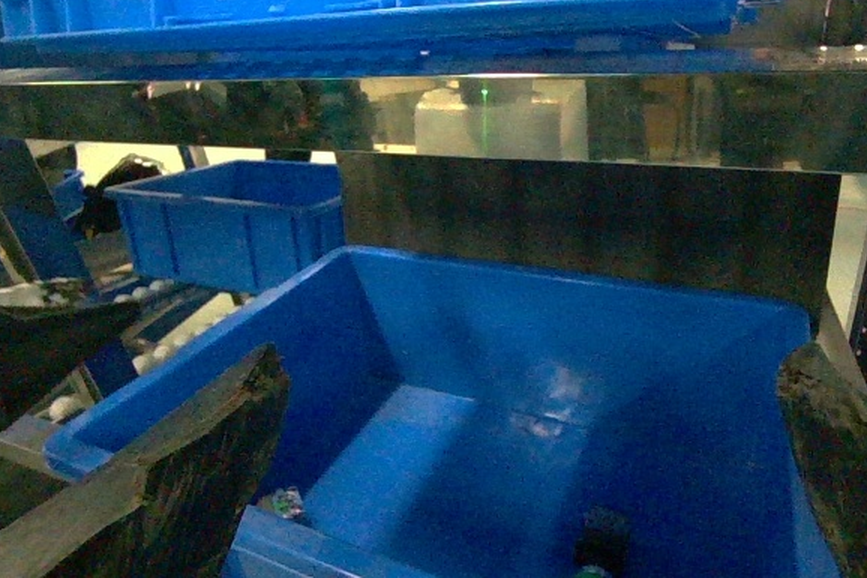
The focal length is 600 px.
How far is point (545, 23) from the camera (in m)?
0.244
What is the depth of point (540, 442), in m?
0.596
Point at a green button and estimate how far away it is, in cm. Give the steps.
Location: (600, 536)
Edge pixels: (575, 542), (629, 542)
Size in pixels = 629 − 575 = 54 px
Real size ≈ 4.1 cm
Depth = focal length × real size ÷ size in pixels = 600 × 4.1 ÷ 54 = 45.6 cm
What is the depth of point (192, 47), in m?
0.313
